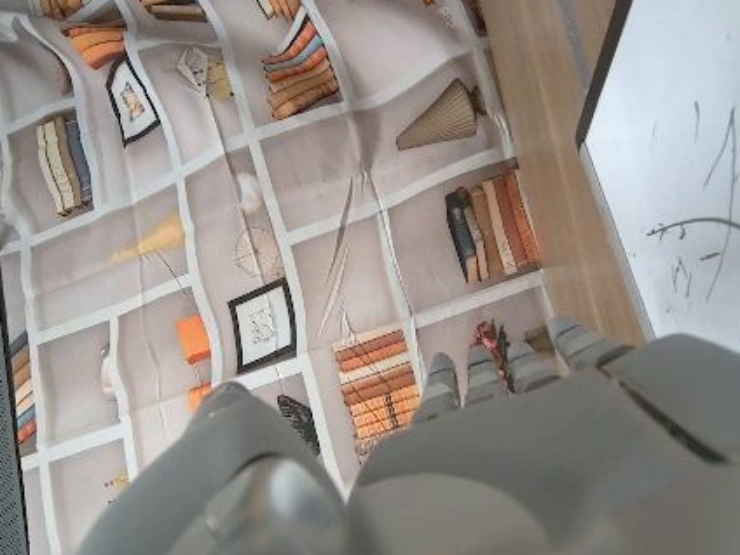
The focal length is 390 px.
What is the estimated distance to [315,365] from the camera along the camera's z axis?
22.20 inches

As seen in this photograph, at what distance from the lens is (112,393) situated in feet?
2.113

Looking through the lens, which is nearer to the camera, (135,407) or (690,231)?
(690,231)

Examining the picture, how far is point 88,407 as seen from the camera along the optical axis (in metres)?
0.654

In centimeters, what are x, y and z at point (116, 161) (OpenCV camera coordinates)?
(-41.3, -17.4, 71.4)

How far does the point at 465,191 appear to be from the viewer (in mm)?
536

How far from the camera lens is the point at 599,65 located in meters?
0.211

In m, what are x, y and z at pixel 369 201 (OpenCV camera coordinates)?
(0.002, -0.102, 0.586)

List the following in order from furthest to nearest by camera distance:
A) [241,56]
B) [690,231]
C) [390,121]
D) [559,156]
[241,56]
[390,121]
[559,156]
[690,231]

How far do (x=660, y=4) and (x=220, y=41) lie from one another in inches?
26.43

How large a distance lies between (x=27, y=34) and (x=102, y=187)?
0.978 ft

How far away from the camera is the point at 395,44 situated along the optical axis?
1.944 feet

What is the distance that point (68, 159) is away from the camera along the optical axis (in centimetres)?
73.7

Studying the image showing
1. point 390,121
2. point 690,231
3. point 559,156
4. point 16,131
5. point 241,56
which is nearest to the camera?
point 690,231

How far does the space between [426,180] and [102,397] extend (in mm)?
582

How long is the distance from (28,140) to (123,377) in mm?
425

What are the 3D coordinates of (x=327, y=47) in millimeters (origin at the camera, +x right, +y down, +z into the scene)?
(-61, -325, 634)

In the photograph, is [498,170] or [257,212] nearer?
[498,170]

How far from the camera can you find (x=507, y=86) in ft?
1.632

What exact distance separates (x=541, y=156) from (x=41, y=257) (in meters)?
0.799

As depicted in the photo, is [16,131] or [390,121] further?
[16,131]

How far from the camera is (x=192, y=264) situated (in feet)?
2.059

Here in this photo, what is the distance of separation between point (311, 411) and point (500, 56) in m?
0.508
